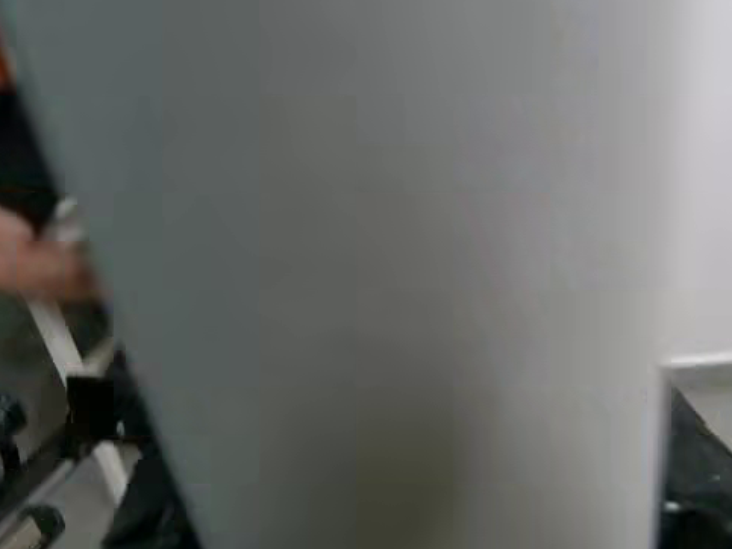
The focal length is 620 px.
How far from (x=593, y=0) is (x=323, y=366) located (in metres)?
0.04

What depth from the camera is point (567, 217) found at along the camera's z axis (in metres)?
0.05

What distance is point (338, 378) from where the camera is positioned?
0.05 m

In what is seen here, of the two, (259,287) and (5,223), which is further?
(5,223)

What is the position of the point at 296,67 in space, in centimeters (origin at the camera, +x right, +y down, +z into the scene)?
(-0.5, -1.6, 4.5)

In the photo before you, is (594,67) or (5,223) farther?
(5,223)

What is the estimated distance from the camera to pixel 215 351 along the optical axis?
53mm

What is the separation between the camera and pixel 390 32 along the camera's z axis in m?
0.04

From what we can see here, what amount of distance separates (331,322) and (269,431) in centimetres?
1.2

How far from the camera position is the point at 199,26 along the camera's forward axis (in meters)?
0.04

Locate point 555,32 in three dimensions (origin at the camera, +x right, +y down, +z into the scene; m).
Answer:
(0.014, -0.018, 0.045)

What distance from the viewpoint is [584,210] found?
1.91 inches

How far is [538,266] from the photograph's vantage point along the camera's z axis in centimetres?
5.0

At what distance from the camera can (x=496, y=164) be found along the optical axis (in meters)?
0.05

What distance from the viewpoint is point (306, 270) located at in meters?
0.05

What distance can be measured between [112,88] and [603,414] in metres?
0.05

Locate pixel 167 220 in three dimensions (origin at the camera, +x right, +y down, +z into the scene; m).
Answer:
(-0.016, -0.004, 0.049)

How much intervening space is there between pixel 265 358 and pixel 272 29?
27 millimetres

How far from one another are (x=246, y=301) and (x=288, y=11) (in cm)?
2.3
